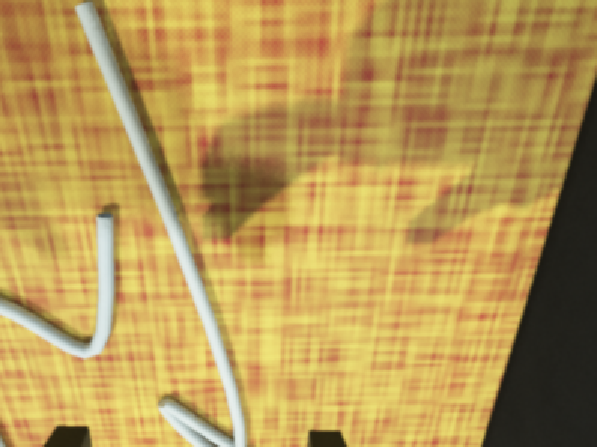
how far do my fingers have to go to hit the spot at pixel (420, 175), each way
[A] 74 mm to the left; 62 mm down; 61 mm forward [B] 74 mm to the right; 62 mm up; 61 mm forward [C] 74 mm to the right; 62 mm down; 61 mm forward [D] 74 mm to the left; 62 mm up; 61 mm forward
B
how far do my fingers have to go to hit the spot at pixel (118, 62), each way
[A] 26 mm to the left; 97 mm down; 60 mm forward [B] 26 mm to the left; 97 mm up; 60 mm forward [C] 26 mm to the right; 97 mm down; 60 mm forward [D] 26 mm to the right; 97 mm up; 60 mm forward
B
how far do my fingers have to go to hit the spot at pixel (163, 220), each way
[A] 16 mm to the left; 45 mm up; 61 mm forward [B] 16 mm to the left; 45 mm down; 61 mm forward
A
